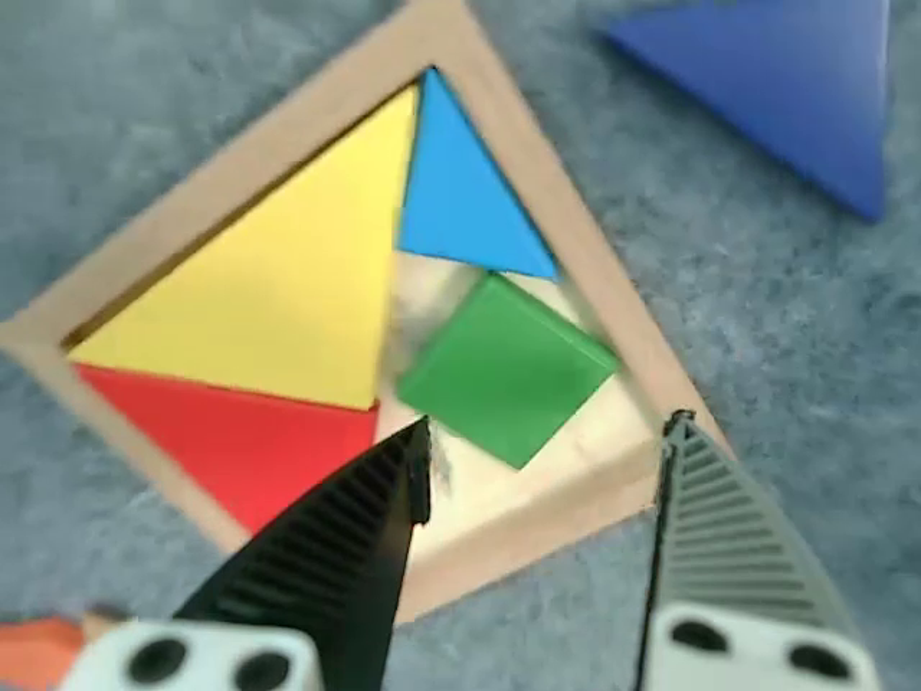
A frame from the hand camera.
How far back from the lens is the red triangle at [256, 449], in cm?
Around 15.3 centimetres
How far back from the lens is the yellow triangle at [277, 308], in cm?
Around 13.6 centimetres
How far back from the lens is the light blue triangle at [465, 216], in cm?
Around 12.8 centimetres
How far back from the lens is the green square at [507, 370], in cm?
Around 14.0 centimetres
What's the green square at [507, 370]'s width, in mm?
Around 35 millimetres
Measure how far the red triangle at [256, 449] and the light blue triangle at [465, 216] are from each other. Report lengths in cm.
Around 7.4 centimetres
